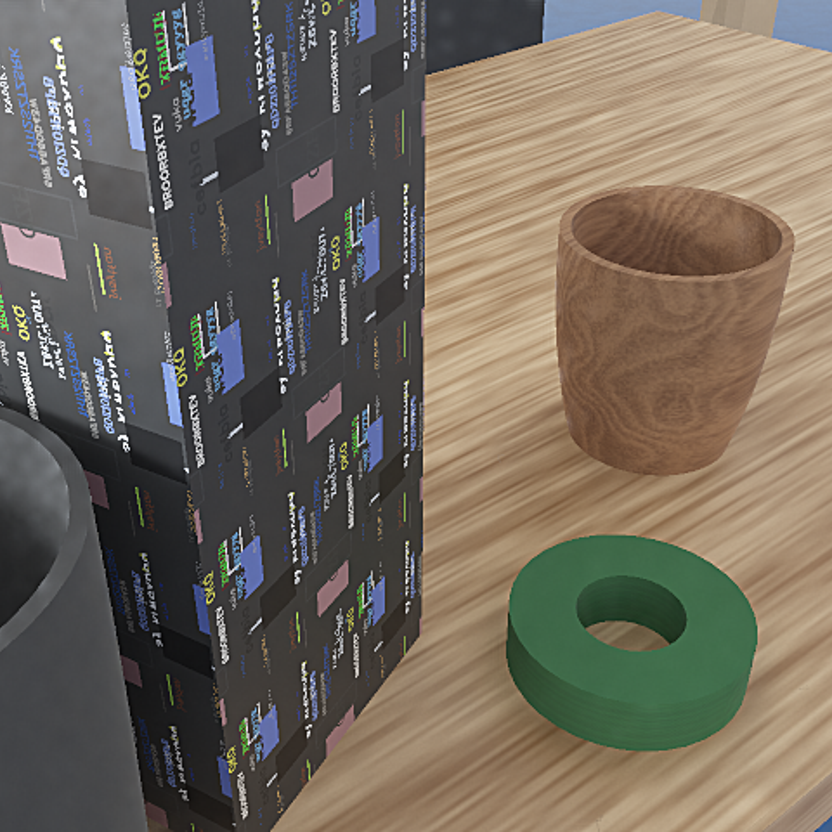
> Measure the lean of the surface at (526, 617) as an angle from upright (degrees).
Approximately 90 degrees.
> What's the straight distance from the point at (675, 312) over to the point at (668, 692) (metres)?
Approximately 0.13 m.
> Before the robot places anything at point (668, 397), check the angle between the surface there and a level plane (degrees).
Approximately 84 degrees.
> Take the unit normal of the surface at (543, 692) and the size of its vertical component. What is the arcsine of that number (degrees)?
Approximately 0 degrees.
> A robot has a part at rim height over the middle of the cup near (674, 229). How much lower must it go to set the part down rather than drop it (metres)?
Approximately 0.08 m.
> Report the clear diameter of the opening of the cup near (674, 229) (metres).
Approximately 0.07 m.
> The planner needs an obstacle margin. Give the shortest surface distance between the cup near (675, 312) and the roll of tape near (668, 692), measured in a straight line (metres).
Approximately 0.06 m.
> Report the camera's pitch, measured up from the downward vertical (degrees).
Approximately 56 degrees.
